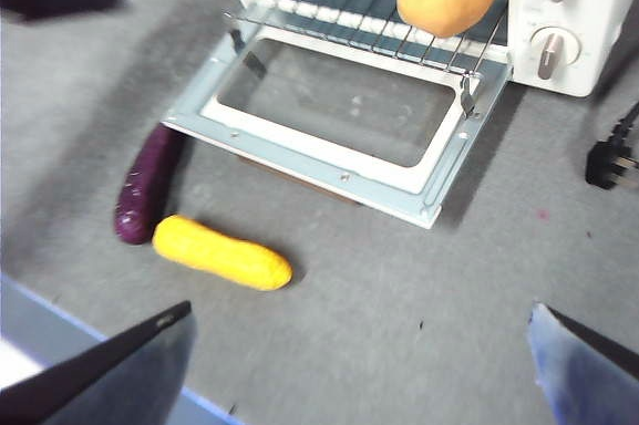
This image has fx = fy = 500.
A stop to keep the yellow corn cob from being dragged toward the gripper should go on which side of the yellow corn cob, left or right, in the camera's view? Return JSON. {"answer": "right"}
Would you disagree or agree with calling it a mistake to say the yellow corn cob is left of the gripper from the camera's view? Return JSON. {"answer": "disagree"}
